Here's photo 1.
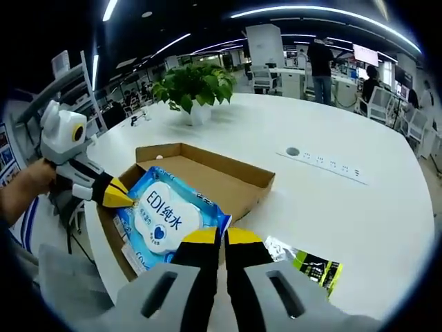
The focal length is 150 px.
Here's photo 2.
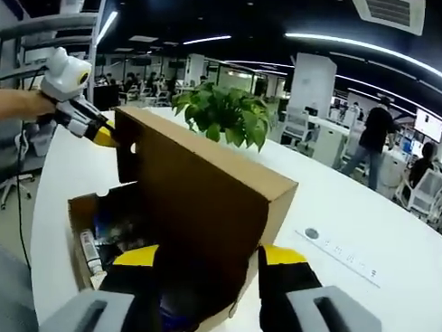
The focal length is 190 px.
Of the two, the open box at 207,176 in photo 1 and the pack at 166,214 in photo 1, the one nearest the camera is the pack.
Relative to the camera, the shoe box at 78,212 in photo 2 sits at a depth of 28.1 centimetres.
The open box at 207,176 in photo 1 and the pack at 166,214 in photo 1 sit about 18.0 centimetres from each other.
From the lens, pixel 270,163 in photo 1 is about 37.2 centimetres away.
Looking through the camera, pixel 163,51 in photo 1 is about 462.4 centimetres away.
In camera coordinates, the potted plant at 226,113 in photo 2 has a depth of 60.8 centimetres.
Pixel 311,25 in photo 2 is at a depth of 289.4 centimetres.
